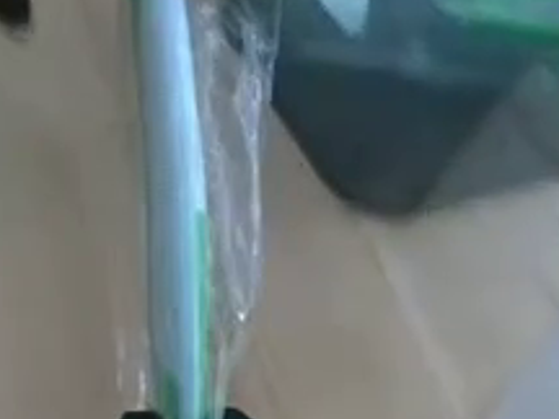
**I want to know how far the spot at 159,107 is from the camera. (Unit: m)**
around 0.130 m

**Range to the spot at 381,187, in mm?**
around 282 mm

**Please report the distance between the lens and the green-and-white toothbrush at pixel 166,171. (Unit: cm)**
around 12.5 cm

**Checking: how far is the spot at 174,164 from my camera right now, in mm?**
around 125 mm

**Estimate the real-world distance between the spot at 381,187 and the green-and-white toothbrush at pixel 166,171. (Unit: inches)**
around 6.5 in

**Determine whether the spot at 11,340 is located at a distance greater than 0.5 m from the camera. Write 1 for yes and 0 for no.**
0

